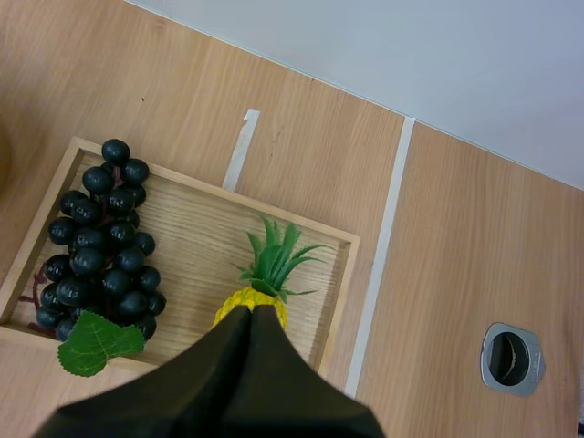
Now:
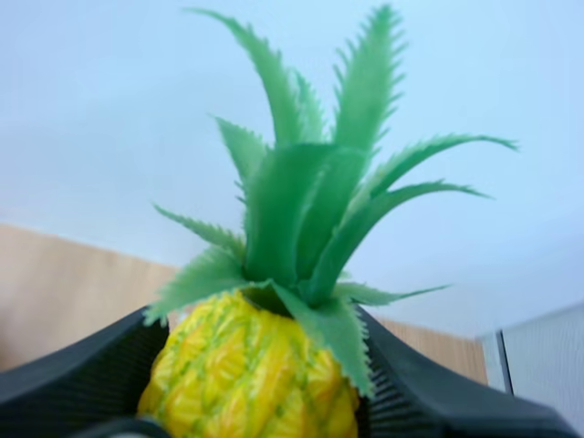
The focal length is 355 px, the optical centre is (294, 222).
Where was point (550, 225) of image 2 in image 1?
out of view
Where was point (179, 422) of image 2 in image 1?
moved
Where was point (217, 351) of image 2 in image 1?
moved
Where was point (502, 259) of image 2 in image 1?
out of view
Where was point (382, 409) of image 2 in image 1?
on the gripper
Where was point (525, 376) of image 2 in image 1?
out of view
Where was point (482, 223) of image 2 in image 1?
out of view
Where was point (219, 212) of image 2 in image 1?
out of view
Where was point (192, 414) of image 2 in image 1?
moved
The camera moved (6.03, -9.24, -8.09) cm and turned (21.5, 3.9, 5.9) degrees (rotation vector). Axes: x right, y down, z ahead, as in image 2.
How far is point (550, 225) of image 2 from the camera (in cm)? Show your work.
Match in image 1: out of view, so can't triangulate
Depth by eye: about 28.3 cm
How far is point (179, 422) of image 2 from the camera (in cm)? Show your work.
Match in image 1: it moved, so can't triangulate
Depth by eye: about 7.7 cm
